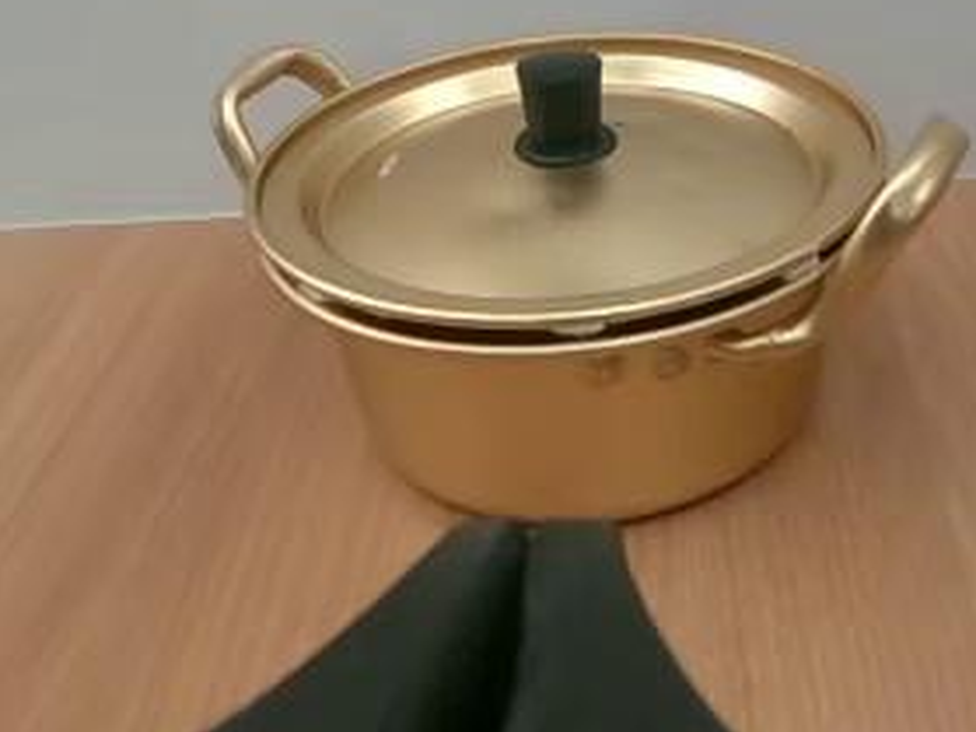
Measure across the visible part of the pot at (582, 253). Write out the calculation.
Real size ≈ 14.3 cm
Edge pixels: (271, 276), (872, 276)
Size in the image = 872 − 271 = 601 px
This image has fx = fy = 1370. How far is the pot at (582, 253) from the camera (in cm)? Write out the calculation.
Distance = focal length × real size ÷ size in the image = 1370 × 14.3 ÷ 601 = 32.6 cm
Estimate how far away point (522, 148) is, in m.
0.36
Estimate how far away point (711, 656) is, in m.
0.30
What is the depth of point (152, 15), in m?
0.47
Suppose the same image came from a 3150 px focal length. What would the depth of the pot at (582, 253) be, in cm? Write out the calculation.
Distance = focal length × real size ÷ size in the image = 3150 × 14.3 ÷ 601 = 75.0 cm
